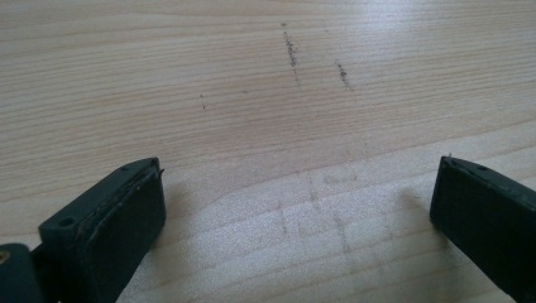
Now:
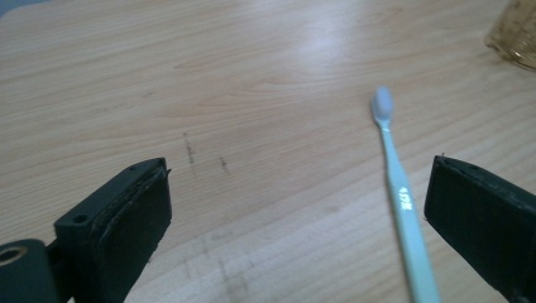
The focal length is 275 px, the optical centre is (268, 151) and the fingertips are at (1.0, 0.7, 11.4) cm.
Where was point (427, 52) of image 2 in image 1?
out of view
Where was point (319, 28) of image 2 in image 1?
out of view
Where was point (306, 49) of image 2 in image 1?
out of view
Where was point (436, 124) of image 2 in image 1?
out of view
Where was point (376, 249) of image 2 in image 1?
out of view
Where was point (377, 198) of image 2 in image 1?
out of view
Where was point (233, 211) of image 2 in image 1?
[358, 145]
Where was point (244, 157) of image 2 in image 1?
[376, 69]
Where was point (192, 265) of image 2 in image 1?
[291, 216]
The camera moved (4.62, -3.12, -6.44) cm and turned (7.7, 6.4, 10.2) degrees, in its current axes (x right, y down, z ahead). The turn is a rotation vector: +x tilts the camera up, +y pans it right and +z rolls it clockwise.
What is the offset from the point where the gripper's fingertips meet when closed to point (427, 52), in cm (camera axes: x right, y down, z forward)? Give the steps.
Match in image 1: out of view, so can't triangulate
Depth by eye ≈ 26.5 cm
Right of the camera ≈ 15.5 cm
Down from the camera ≈ -9.7 cm
From the fingertips = (right, down, depth) - fingertips = (15.5, -9.7, 26.5) - (1.0, 0.7, 11.4) = (14.5, -10.4, 15.1) cm
If I closed now, would that point be between the fingertips? no
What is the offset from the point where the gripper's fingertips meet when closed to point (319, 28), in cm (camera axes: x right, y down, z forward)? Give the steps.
Match in image 1: out of view, so can't triangulate
Depth by eye ≈ 28.7 cm
Right of the camera ≈ 5.3 cm
Down from the camera ≈ -13.0 cm
From the fingertips = (right, down, depth) - fingertips = (5.3, -13.0, 28.7) - (1.0, 0.7, 11.4) = (4.3, -13.7, 17.3) cm
If I closed now, would that point be between the fingertips? no
